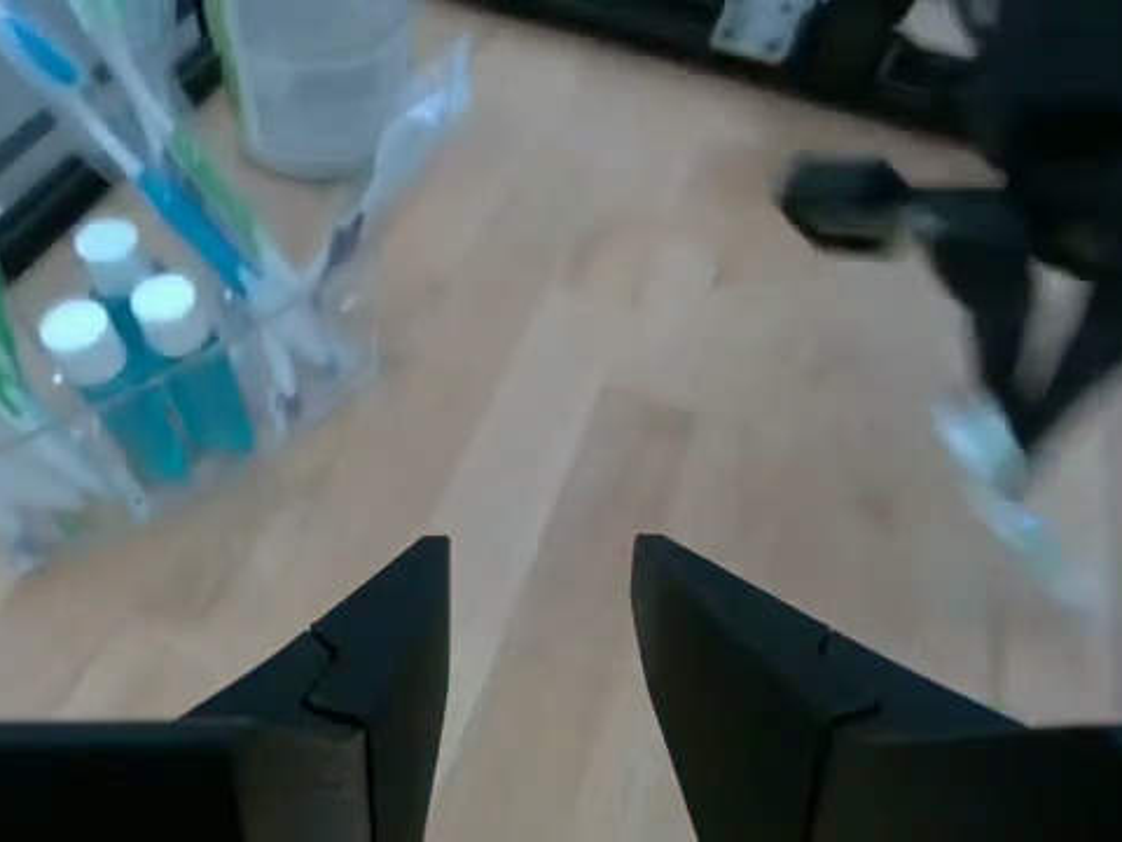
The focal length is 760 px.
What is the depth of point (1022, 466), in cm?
22.8
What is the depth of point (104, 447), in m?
0.280
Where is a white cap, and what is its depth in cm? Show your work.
Location: (75, 330)
Opposite edges: (61, 301), (102, 383)
Span in pixels = √((102 − 61)² + (383 − 301)²) = 92 px
True span ≈ 3.0 cm
Depth = focal length × true span / span in pixels = 760 × 3.0 / 92 = 24.8 cm
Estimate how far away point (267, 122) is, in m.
0.406
